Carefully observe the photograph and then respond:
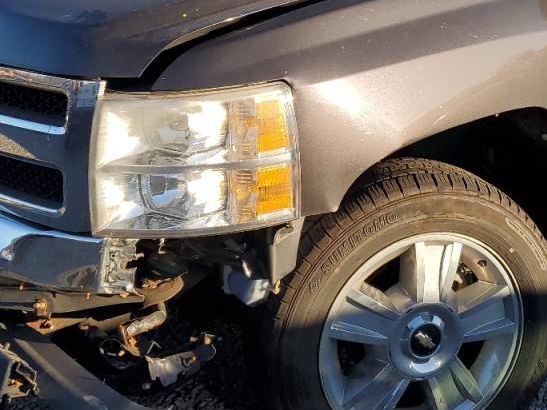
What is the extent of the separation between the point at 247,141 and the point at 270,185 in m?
0.11

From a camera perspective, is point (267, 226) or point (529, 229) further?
point (529, 229)

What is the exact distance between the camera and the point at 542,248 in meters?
2.56

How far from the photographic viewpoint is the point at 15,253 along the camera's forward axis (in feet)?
7.18

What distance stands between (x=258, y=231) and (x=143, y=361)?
479 mm

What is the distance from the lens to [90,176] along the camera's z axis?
6.69 feet

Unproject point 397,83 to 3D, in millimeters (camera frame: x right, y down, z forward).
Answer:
(300, -295, 2184)

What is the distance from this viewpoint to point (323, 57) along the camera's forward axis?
2.09 m

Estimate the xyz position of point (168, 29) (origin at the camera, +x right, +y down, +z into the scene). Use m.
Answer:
(-0.23, -0.39, 2.06)

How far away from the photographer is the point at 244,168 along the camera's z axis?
2051 millimetres

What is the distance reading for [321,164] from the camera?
212 centimetres

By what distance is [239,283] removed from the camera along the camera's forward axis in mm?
2244

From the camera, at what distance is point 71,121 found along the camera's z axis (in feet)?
6.72

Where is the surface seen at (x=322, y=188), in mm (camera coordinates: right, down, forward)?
(116, -39, 2140)

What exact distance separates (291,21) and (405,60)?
0.30 metres

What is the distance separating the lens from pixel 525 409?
2698 mm

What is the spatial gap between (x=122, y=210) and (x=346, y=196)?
564 mm

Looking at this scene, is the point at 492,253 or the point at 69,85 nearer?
the point at 69,85

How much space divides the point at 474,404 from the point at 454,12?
112 cm

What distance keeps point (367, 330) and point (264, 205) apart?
54 cm
